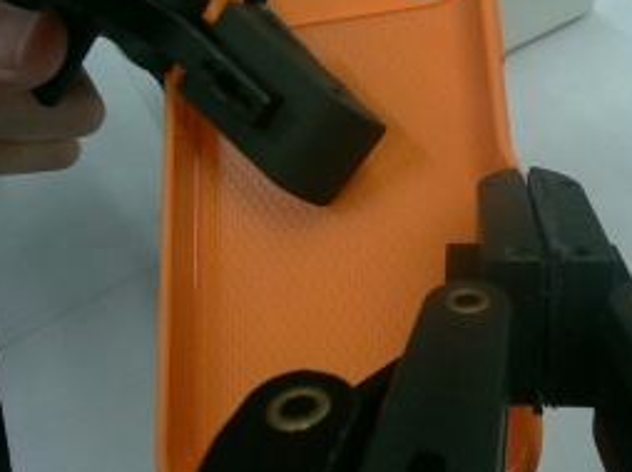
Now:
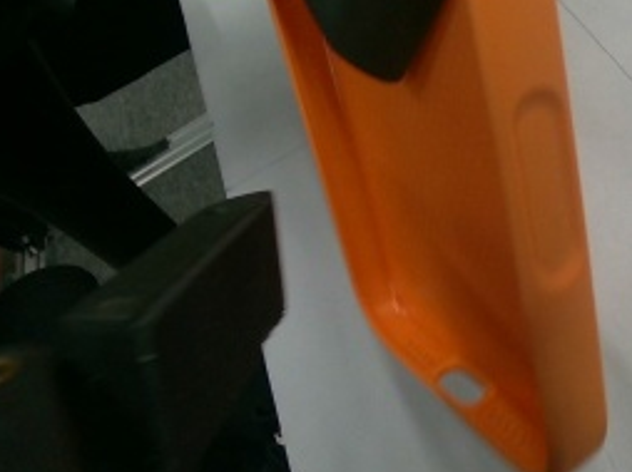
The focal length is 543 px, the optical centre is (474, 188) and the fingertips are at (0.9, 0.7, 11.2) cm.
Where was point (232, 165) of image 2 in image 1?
[7, 323]
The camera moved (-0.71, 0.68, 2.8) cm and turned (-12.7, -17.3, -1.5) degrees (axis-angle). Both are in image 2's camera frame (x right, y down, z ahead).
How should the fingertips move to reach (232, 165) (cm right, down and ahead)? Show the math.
Same point in image 1: (7, 323)
Lens distortion: small, but the point shifts too little to triangulate reliably
Depth by eye ~ 28.7 cm
Right of the camera = (x - centre x) * depth / focal length = (232 - 474) * 28.7 / 543 = -12.8 cm
Down from the camera = (y - centre y) * depth / focal length = (165 - 188) * 28.7 / 543 = -1.2 cm
From the fingertips = (right, down, depth) - fingertips = (-12.8, -1.2, 28.7) - (0.9, 0.7, 11.2) = (-13.7, -1.9, 17.5) cm
If I closed now, would that point be between the fingertips? no
